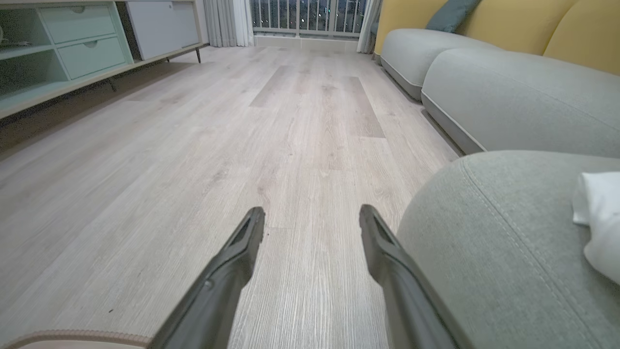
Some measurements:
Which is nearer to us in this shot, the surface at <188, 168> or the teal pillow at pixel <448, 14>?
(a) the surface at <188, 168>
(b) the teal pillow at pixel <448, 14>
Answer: a
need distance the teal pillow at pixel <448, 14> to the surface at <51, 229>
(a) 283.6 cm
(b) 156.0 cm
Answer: a
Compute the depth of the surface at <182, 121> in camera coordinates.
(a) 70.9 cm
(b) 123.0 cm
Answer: b
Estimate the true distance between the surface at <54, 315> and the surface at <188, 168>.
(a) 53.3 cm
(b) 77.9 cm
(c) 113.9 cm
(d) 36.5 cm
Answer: a
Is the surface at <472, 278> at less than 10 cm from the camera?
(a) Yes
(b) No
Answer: b
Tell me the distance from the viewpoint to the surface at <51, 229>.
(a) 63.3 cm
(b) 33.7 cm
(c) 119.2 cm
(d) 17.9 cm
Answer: a
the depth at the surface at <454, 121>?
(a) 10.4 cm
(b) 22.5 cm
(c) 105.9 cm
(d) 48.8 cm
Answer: c
